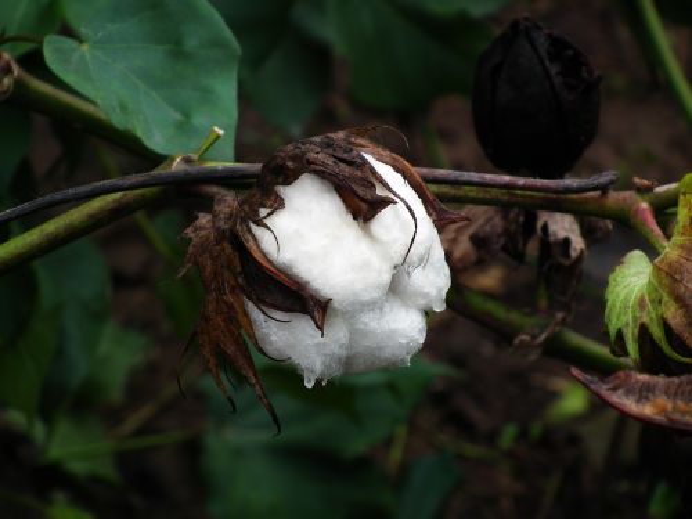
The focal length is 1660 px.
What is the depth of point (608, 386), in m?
0.366
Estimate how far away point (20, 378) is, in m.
0.502
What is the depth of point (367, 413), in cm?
64.0
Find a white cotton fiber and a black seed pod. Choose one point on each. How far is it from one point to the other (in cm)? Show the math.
White cotton fiber: at (352, 278), depth ≈ 34.5 cm
Black seed pod: at (534, 101), depth ≈ 44.0 cm
Gap across the image ≈ 6.7 cm
Depth gap = 44.0 − 34.5 = 9.5 cm
Straight-line distance = √(gap across the image² + depth gap²) = √(6.7² + 9.5²) = 11.6 cm
